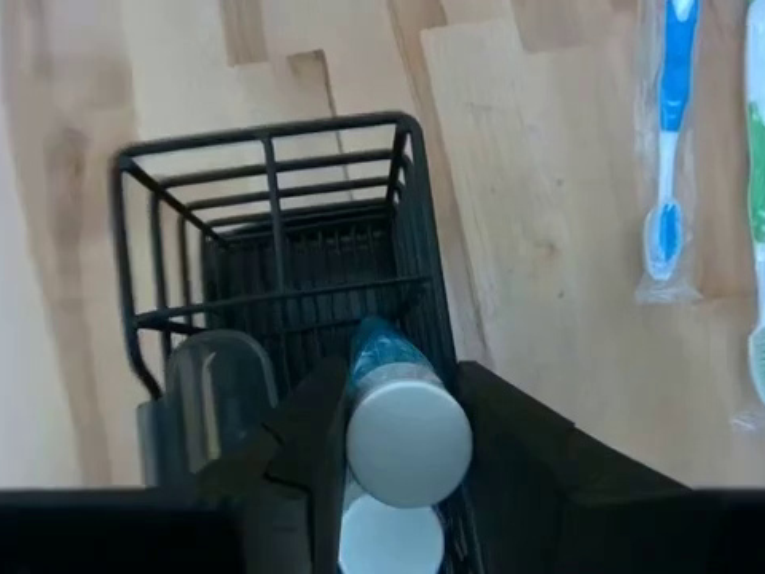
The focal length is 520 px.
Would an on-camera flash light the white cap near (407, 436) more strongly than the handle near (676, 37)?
Yes
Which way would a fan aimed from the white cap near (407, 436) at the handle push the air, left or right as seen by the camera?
Right
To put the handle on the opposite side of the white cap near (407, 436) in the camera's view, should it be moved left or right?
Left
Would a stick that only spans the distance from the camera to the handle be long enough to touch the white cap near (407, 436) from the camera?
Yes
